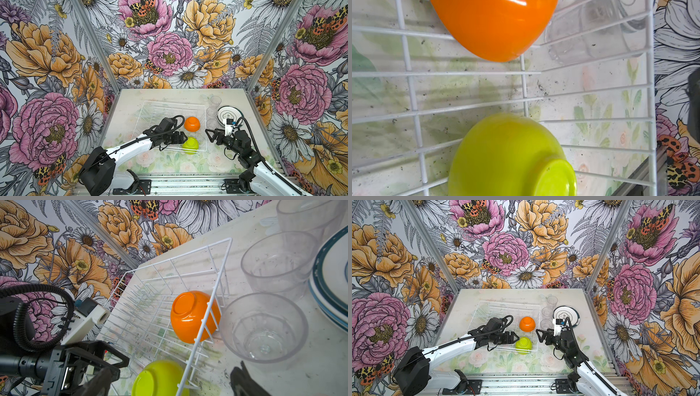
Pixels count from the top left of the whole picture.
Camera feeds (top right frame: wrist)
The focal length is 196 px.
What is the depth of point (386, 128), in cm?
14.9
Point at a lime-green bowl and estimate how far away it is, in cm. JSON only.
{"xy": [506, 183], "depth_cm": 12.9}
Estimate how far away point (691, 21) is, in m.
0.47
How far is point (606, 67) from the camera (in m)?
0.35
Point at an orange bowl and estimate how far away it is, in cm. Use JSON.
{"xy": [490, 10], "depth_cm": 12.8}
